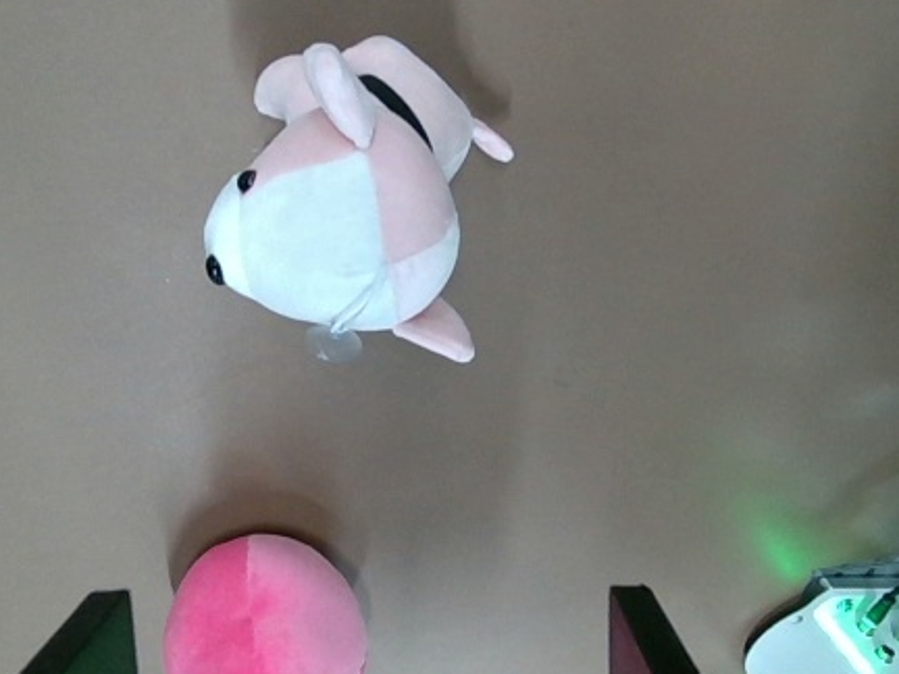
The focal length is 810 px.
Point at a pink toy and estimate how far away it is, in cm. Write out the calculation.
Location: (265, 647)
Opposite edges: (165, 668), (365, 668)
Size in the image = 365 - 165 = 200 px
True size ≈ 14.7 cm
Depth = focal length × true size / size in the image = 810 × 14.7 / 200 = 59.5 cm
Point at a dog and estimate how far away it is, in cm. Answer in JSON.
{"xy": [348, 221], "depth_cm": 33.7}
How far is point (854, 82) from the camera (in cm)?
52.4
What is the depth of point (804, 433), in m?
0.697
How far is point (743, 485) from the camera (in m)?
0.719
